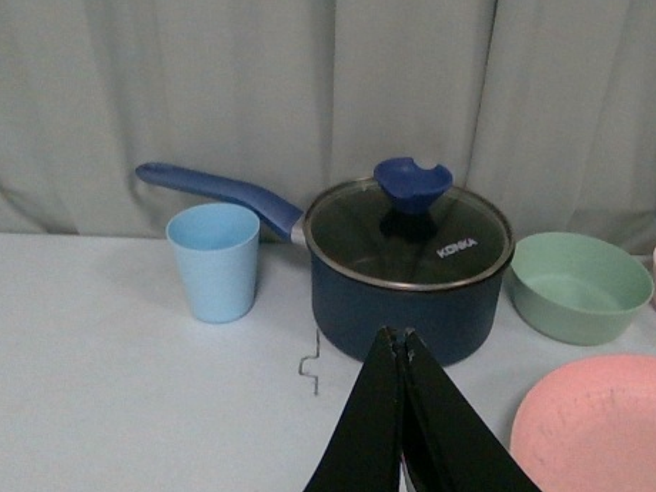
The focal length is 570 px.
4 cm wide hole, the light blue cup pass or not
no
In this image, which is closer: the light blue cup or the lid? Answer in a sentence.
It looks like the lid is nearer.
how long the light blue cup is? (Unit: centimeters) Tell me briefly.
around 10.3 cm
